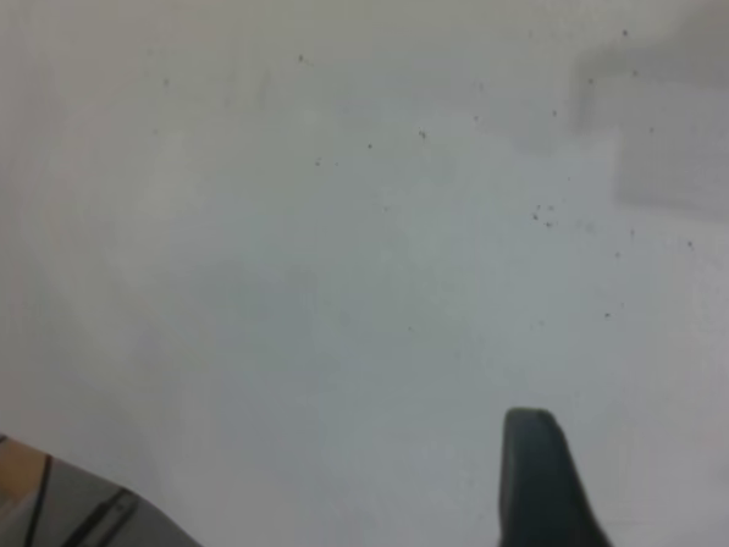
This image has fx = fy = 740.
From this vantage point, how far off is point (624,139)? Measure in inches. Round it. 8 inches.
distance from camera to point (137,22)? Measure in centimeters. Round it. 24 centimeters.
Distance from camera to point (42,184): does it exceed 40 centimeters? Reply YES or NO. NO.
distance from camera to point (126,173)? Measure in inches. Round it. 11 inches.
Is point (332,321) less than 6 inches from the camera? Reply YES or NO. NO.
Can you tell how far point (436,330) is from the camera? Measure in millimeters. 254 millimeters.
